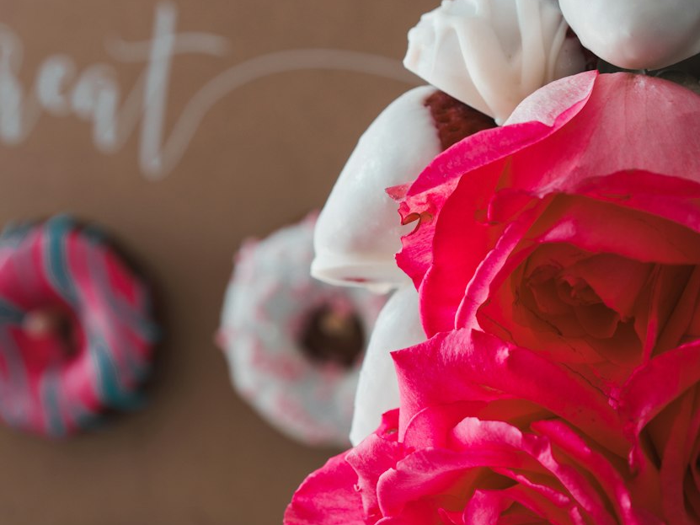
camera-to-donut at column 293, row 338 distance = 581 mm
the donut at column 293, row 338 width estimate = 76 mm
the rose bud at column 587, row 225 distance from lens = 305 mm
